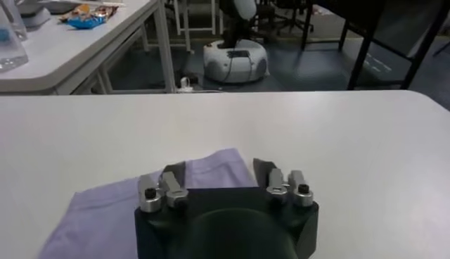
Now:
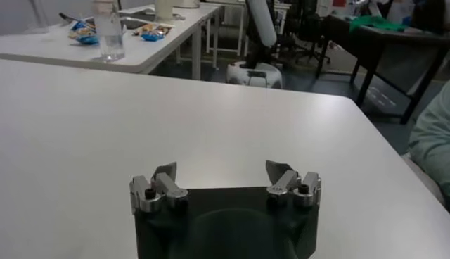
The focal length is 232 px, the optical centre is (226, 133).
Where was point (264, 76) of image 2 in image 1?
[247, 55]
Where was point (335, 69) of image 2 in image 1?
[321, 37]
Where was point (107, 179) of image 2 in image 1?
out of view
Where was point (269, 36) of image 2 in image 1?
[248, 7]
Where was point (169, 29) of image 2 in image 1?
[114, 9]
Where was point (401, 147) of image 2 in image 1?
hidden
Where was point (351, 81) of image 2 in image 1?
[339, 49]
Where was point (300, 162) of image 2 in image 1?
out of view
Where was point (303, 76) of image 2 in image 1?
[288, 49]
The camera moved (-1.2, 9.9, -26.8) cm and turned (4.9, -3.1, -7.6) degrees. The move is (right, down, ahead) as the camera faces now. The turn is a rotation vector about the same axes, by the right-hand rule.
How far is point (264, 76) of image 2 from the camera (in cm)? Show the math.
Same point in image 1: (247, 55)
Lens distortion: small
Corrected for the turn = (247, 55) rotated by (-4.9, 3.1, 7.6) degrees = (268, 80)
Disparity in x = 268 − 264 = 4 px, too small to triangulate
Estimated depth ≈ 231.0 cm
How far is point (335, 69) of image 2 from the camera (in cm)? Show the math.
Same point in image 1: (321, 37)
Lens distortion: small
Corrected for the turn = (321, 37) rotated by (-4.9, 3.1, 7.6) degrees = (344, 71)
Disparity in x = 344 − 335 = 9 px, too small to triangulate
Estimated depth ≈ 345.1 cm
